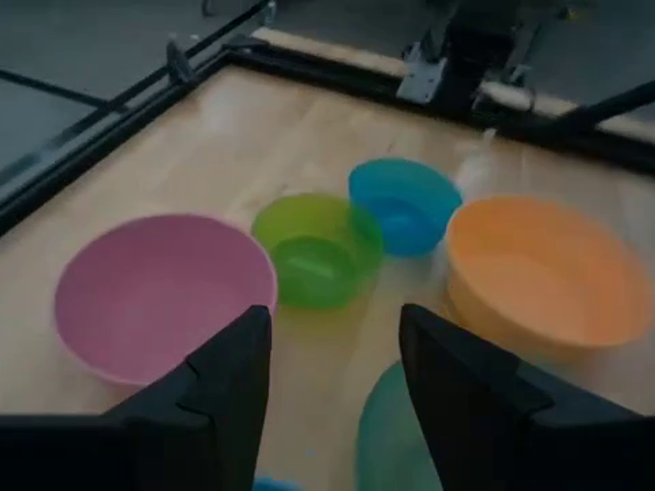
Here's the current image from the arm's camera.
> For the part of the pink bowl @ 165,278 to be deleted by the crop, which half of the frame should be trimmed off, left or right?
left
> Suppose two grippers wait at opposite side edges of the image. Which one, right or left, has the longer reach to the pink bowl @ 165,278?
right
